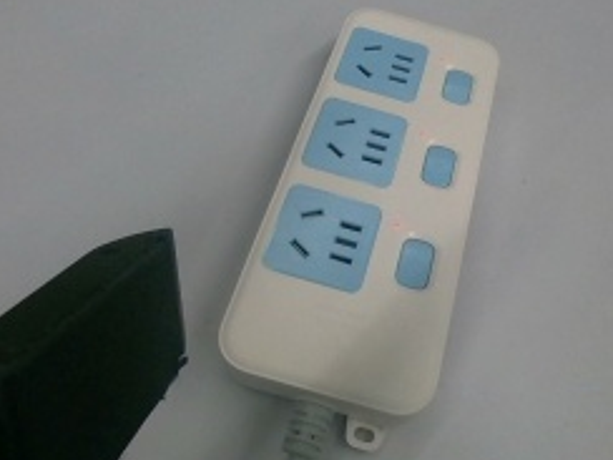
**Question:** Quick one: is the power strip under 10 cm wide? (yes/no)
**Answer:** Yes.

